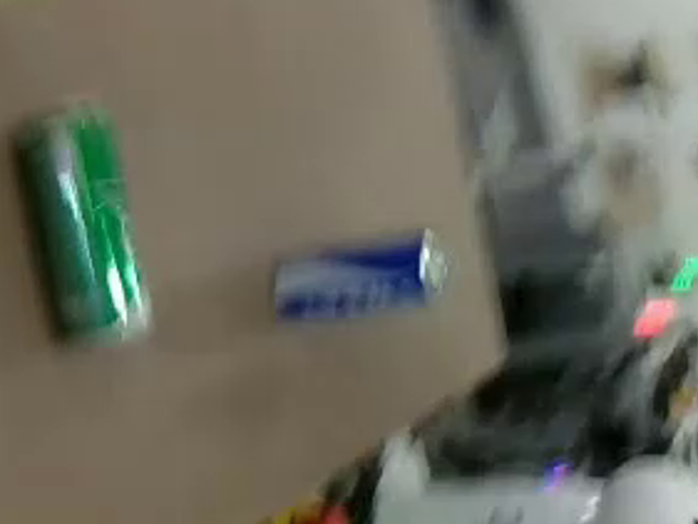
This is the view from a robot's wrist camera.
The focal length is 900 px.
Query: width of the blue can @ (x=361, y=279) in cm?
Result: 5.1 cm
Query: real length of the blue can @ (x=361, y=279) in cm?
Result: 13.9 cm
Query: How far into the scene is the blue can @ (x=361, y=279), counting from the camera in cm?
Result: 66.4 cm
